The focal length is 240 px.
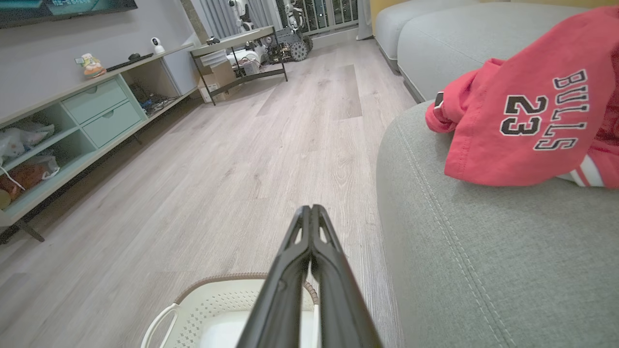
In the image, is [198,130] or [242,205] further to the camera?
[198,130]

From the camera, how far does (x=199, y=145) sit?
5.047 feet

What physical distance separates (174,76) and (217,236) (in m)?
1.754

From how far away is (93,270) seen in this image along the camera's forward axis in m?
0.841

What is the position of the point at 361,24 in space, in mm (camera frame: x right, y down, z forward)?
(669, -1897, 3033)

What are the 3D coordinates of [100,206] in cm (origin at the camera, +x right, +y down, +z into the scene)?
(-107.1, 16.1, 122.4)

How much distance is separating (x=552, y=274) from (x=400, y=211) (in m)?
0.160

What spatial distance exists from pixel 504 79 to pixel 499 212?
12.2 centimetres

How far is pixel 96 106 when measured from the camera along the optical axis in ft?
4.552

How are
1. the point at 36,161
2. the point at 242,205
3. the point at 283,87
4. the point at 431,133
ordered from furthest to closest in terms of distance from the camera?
1. the point at 283,87
2. the point at 36,161
3. the point at 242,205
4. the point at 431,133

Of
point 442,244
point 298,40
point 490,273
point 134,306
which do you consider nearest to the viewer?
point 490,273

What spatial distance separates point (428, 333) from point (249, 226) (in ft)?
2.199

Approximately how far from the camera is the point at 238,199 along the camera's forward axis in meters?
0.963

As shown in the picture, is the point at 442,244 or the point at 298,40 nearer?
the point at 442,244

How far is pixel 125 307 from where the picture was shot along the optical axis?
68.2cm

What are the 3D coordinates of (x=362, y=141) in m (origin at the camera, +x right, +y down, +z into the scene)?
(0.243, -0.146, 1.082)

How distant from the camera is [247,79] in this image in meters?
2.365

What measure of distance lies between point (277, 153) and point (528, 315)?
3.582 feet

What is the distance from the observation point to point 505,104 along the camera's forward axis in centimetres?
21.1

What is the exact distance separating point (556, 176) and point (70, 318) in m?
1.143

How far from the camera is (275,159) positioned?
1.146 metres

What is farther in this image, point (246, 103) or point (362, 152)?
point (246, 103)

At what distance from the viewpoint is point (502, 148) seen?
21.7cm
